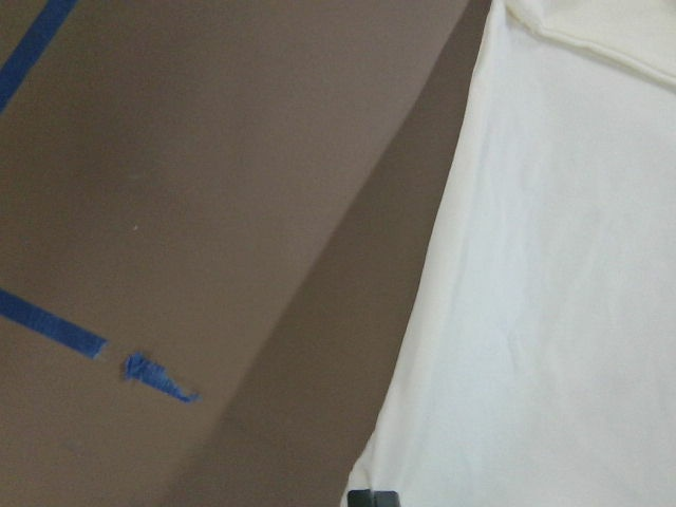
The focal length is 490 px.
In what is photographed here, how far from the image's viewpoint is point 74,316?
228 mm

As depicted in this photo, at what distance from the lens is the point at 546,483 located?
28.0cm

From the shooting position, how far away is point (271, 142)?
0.251m

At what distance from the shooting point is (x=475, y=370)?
10.71 inches

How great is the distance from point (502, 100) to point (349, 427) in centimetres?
19.8

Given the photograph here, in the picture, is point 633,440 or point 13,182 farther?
point 633,440

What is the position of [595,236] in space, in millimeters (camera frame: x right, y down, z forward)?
(151, -12, 288)

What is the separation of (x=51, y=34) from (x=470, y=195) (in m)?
0.224

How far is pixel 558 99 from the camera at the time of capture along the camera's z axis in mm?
285

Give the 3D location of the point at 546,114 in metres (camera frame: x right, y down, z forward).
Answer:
(0.120, -0.082, 0.283)

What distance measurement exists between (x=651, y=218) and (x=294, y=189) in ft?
0.711

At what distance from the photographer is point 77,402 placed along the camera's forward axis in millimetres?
227

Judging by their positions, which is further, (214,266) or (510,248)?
(510,248)

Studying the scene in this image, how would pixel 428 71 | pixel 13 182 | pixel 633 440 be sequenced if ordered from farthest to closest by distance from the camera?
pixel 633 440
pixel 428 71
pixel 13 182

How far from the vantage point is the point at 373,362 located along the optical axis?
258mm

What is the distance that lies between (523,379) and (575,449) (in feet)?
0.176

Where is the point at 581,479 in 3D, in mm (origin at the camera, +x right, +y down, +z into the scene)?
(141, 130, 285)

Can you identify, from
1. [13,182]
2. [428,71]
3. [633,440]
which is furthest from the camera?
[633,440]

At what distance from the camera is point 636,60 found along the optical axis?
297 millimetres

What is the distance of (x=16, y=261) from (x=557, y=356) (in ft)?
0.934

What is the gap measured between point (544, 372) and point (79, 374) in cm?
24.4

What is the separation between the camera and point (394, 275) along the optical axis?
263mm

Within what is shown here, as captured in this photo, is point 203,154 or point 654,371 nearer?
point 203,154
